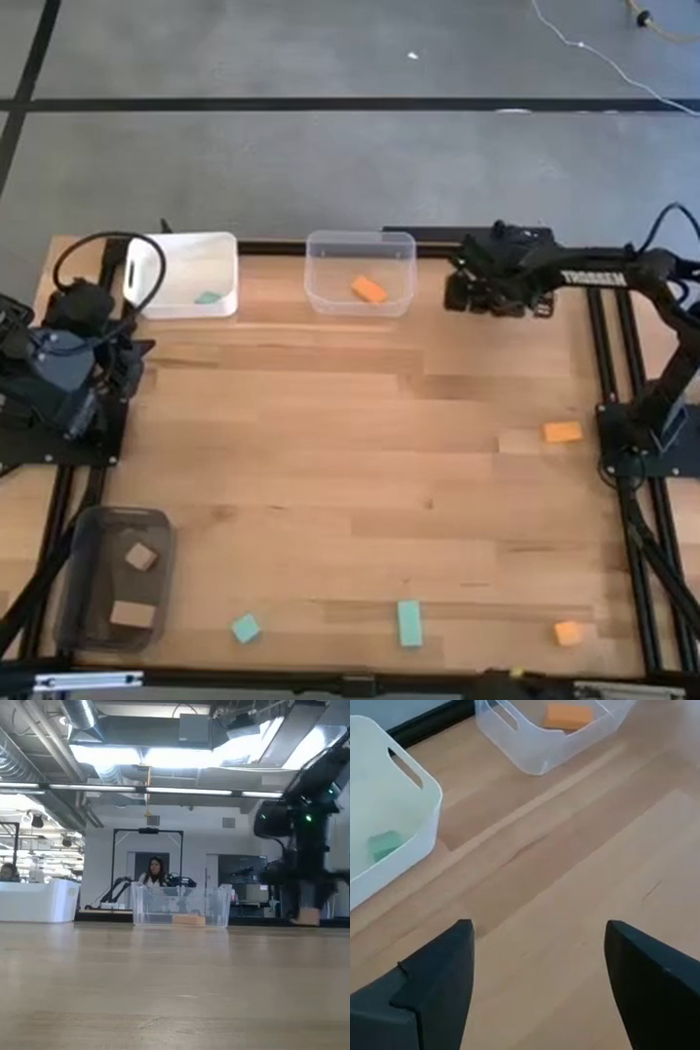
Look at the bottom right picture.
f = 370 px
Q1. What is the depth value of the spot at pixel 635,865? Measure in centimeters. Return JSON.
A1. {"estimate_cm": 42.2}

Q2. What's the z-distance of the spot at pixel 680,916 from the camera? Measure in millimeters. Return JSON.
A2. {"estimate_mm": 405}

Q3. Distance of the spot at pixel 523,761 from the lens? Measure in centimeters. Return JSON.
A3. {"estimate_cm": 43.6}

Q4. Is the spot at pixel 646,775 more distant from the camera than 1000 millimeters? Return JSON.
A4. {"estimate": false}

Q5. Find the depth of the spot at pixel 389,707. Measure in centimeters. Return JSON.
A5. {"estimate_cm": 156.2}

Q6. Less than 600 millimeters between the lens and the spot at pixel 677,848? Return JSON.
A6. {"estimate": true}

